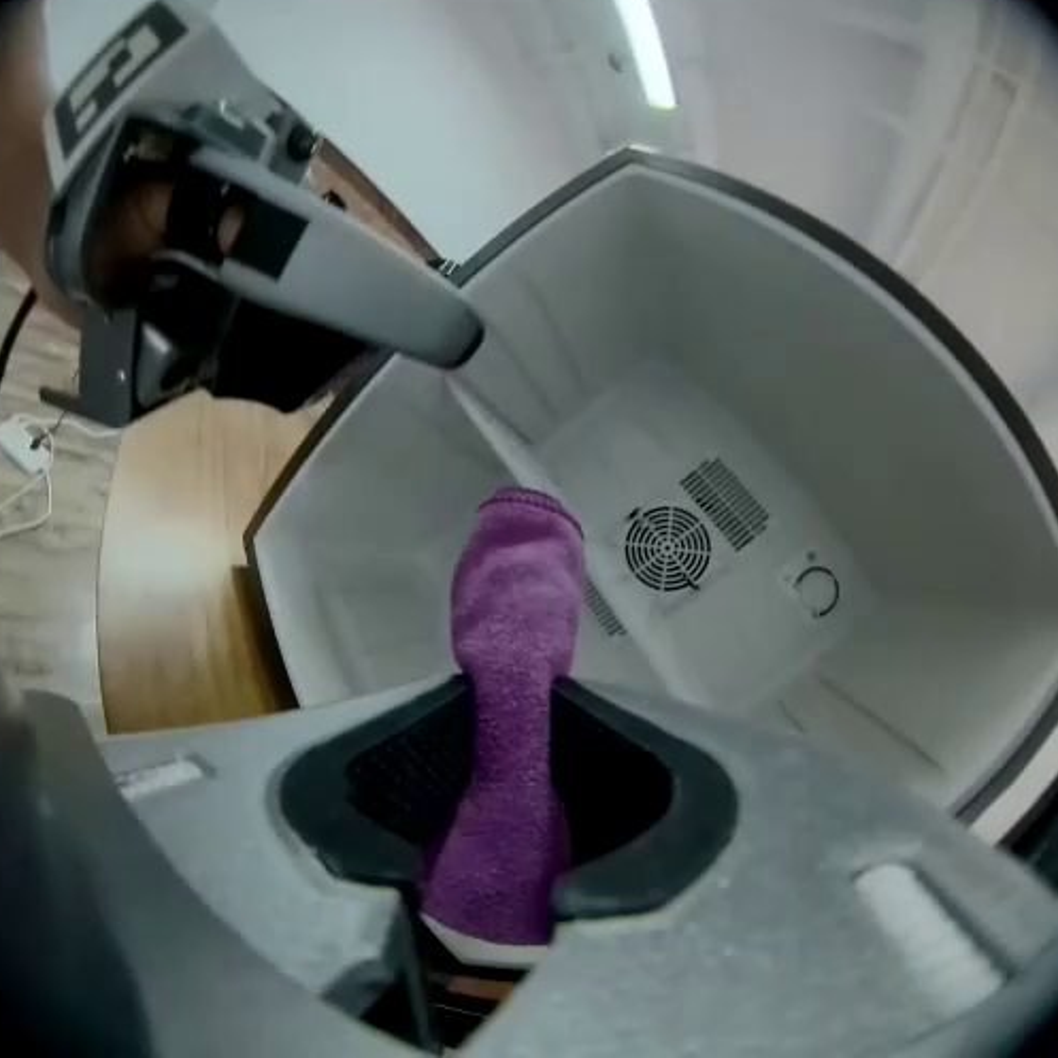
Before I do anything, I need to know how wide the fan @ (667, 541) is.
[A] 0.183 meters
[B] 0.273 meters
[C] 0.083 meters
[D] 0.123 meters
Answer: C
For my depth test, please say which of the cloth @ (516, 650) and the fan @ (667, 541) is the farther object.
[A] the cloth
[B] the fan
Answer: B
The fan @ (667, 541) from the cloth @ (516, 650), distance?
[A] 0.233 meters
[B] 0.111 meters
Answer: A
